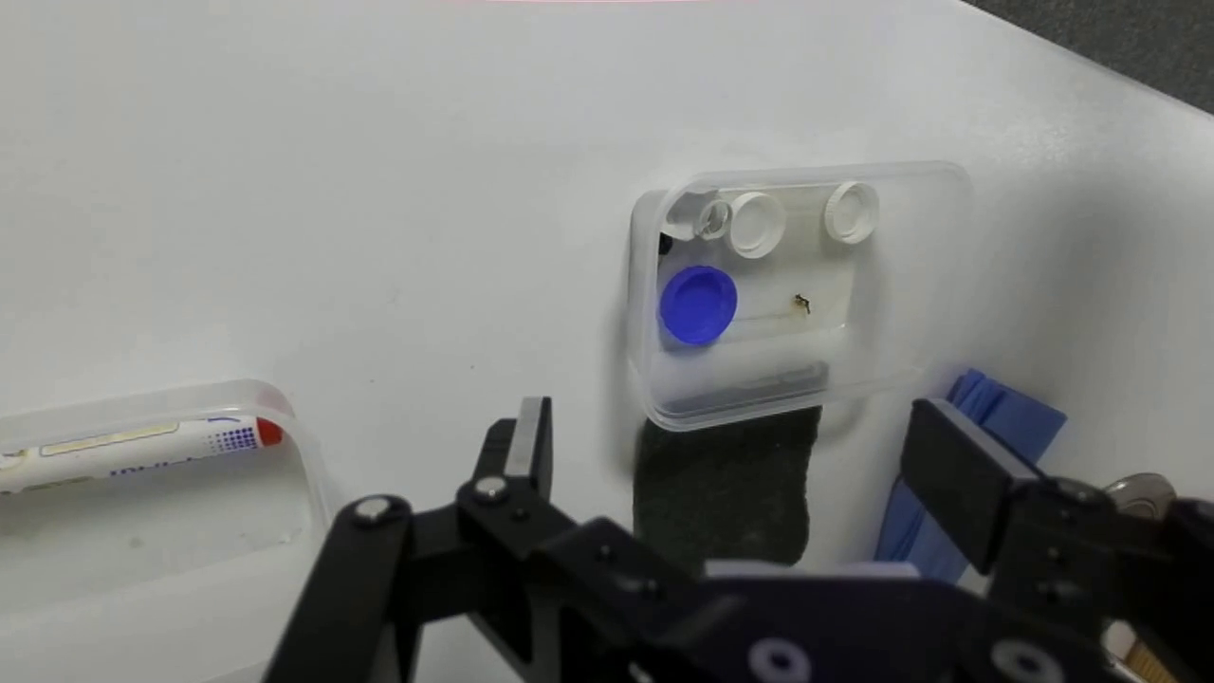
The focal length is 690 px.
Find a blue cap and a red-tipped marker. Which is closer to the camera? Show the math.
Blue cap: at (698, 304), depth: about 34.0 cm
Red-tipped marker: at (143, 454), depth: about 25.4 cm
Compare the depths: 25.4 < 34.0
Closer to the camera: red-tipped marker
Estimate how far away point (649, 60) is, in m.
0.291
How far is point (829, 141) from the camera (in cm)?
34.1
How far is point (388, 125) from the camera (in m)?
0.262
